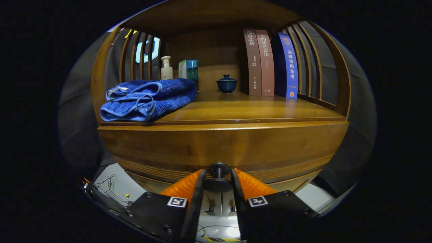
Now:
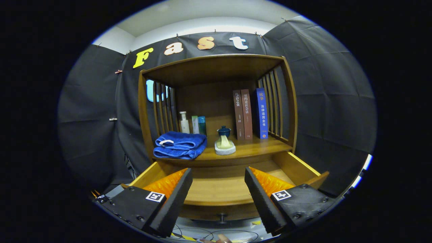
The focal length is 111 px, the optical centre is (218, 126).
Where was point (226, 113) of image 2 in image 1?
[232, 62]
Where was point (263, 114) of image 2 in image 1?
[291, 62]
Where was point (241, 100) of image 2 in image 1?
[256, 40]
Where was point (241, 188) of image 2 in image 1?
hidden
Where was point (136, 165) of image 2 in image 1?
hidden
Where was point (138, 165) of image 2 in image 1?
hidden
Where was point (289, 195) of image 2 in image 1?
on the gripper
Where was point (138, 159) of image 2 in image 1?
hidden
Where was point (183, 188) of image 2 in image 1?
on the gripper
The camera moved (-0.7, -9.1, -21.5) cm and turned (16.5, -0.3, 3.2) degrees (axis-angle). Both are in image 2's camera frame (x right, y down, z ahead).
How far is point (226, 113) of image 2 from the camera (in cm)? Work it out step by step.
Match in image 1: (232, 62)
Lens distortion: too large to triangulate
Estimated depth ≈ 66.7 cm
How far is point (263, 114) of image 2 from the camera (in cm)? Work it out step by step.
Match in image 1: (291, 62)
Lens distortion: too large to triangulate
Estimated depth ≈ 47.0 cm
